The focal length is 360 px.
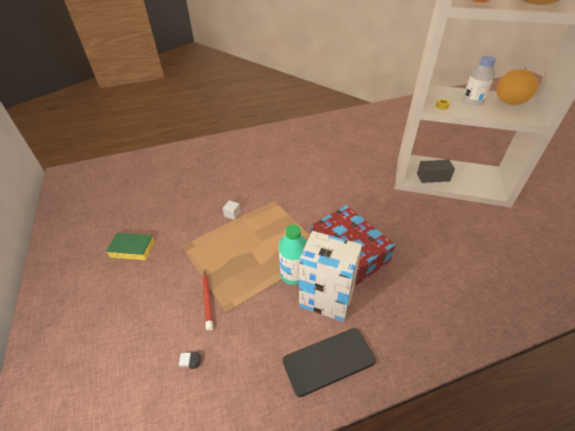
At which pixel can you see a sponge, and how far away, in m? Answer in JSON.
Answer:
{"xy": [130, 246], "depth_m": 0.826}

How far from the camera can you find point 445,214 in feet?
3.01

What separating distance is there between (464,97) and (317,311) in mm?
612

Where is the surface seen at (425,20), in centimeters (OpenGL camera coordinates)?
(96.2, 136.4, -247.9)

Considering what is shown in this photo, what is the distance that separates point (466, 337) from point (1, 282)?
3.118ft

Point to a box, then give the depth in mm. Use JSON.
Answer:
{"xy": [328, 275], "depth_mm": 622}

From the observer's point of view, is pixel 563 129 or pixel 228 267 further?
pixel 563 129

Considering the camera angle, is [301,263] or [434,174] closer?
[301,263]

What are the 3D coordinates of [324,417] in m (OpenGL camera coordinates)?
(0.062, -0.333, -0.587)

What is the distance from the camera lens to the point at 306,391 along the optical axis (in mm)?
609

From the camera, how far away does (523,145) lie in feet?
2.89

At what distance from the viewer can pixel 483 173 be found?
1.00 metres

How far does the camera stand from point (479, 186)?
966 millimetres

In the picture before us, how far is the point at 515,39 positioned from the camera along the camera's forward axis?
220.0cm

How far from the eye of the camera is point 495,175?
3.273ft

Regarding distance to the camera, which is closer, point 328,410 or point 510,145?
point 328,410

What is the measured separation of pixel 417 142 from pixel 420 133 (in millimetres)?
58

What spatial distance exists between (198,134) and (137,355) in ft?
7.79

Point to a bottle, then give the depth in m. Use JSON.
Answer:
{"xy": [480, 82], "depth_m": 0.802}

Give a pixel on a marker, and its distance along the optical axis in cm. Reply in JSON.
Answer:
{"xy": [207, 302], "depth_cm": 72.9}

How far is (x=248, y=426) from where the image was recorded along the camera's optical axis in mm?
580
